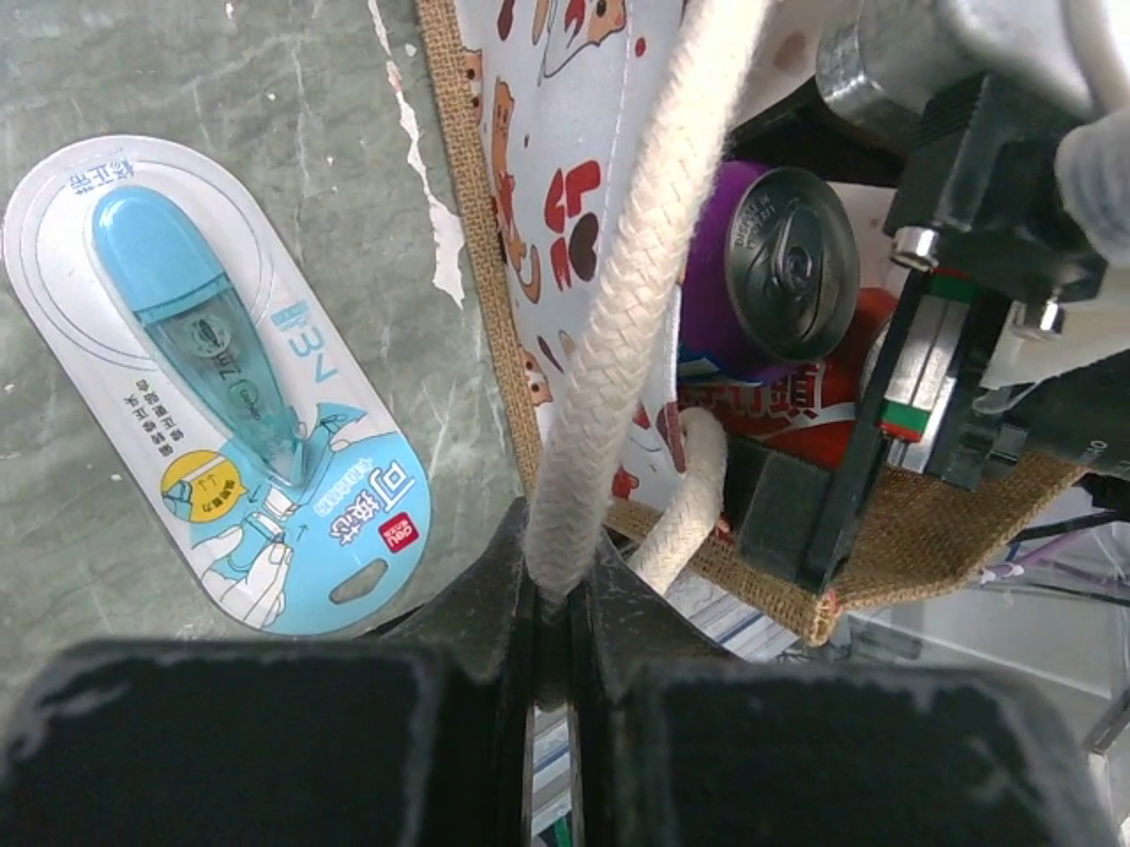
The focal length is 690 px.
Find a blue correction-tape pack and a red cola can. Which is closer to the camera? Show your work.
Blue correction-tape pack: pixel (154, 277), depth ≈ 18.8 cm
Red cola can: pixel (802, 413), depth ≈ 22.6 cm
Compare the depths: 18.8 < 22.6
Closer: blue correction-tape pack
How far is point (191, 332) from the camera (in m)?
0.195
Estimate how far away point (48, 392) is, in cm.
19.3
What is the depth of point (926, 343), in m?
0.130
